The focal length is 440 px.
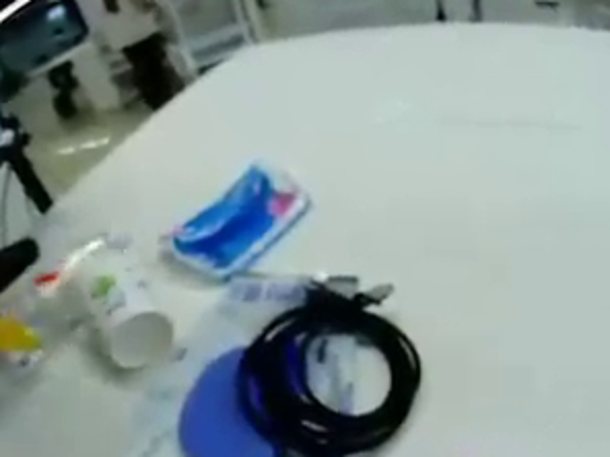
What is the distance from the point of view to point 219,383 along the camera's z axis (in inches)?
10.46

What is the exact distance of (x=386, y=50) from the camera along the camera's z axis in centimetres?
84.0

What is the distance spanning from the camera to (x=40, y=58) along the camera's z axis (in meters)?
3.87

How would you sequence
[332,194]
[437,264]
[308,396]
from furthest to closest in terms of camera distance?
[332,194] → [437,264] → [308,396]

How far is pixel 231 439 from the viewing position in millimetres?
231

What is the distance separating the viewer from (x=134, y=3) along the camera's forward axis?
2912mm

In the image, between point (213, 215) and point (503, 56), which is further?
point (503, 56)

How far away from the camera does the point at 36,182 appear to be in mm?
664

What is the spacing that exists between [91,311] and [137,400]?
7.6 cm

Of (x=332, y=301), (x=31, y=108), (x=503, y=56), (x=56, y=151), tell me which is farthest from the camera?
(x=31, y=108)

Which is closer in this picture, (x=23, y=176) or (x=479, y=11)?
(x=23, y=176)

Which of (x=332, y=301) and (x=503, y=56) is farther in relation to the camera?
(x=503, y=56)

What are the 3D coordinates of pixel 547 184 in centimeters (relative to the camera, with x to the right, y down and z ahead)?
(24.1, -5.0, 38.4)

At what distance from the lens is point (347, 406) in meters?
0.24

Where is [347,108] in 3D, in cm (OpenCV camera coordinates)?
(6.5, -17.5, 61.7)

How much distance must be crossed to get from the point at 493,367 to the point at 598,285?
0.12 meters

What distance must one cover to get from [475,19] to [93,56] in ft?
10.77

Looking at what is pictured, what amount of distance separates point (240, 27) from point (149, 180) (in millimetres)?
2645

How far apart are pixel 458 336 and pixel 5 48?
5.22 m

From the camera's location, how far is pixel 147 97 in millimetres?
3306

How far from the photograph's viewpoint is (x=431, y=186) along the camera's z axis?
0.42m

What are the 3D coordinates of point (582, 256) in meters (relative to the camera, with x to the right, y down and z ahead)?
(0.226, 0.013, 0.302)

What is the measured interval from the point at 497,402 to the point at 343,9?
1.15 metres
